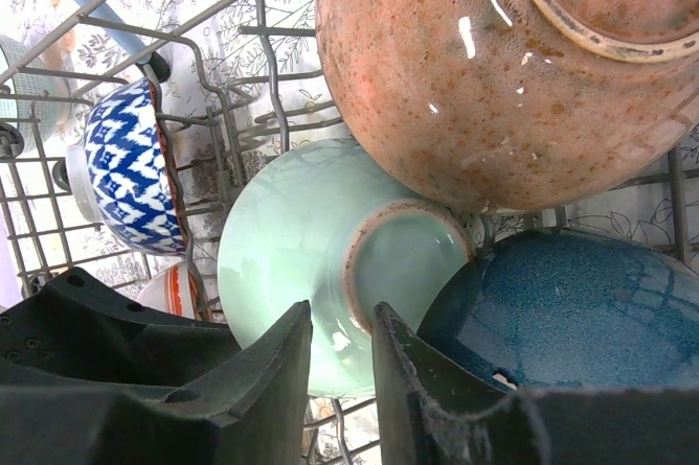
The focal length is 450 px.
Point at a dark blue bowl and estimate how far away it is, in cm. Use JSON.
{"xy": [577, 310], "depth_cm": 11.7}
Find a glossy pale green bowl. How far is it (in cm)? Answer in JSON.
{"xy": [336, 239], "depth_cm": 15.7}
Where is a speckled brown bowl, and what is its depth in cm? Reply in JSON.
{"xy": [515, 99], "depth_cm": 10.7}
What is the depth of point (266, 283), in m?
0.17
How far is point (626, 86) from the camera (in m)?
0.10
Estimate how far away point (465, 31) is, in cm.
10.1
